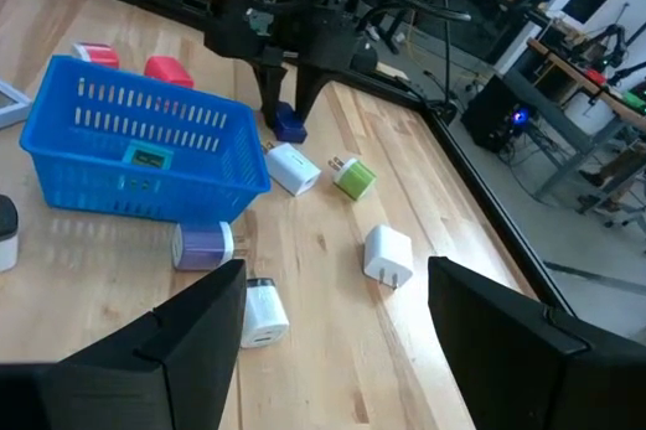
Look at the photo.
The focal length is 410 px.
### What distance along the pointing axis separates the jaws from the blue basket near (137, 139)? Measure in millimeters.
~249 millimeters

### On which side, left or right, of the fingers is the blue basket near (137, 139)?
left

